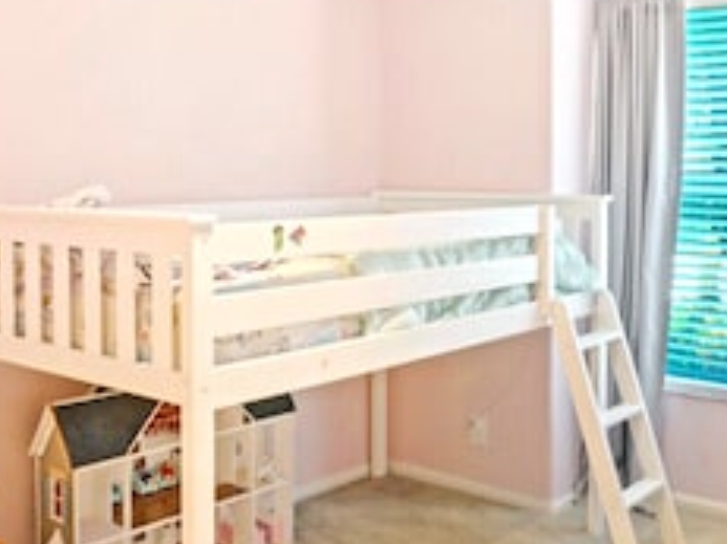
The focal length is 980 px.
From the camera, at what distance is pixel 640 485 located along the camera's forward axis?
11.1 feet

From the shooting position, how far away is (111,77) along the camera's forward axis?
3102 millimetres

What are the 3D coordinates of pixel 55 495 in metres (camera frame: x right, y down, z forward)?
(-0.89, 0.63, 2.86)

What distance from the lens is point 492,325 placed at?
306 cm

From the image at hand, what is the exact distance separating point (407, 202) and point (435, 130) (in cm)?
34

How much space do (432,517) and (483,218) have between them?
1.33 m

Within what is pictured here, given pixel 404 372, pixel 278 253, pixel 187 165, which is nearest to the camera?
pixel 278 253

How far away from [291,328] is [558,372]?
168cm

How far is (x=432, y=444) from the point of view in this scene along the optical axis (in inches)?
165

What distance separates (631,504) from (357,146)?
1.73 metres

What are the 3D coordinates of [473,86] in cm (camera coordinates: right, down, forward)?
(44, -75, 391)

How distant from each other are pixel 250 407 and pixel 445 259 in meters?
0.97

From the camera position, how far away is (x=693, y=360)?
388 cm

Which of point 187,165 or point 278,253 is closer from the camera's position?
point 278,253

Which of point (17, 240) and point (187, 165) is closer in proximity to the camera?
point (17, 240)

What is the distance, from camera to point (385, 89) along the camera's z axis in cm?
416

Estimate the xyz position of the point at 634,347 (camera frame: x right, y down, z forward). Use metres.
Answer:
(1.03, 0.27, 3.89)

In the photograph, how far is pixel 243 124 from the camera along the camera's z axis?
3579 millimetres

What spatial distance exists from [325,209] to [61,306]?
159cm

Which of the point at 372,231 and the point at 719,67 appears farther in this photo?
the point at 719,67

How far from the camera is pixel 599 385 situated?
370cm

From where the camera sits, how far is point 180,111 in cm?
334

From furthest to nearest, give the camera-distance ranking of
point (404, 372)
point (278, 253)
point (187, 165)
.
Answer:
point (404, 372)
point (187, 165)
point (278, 253)
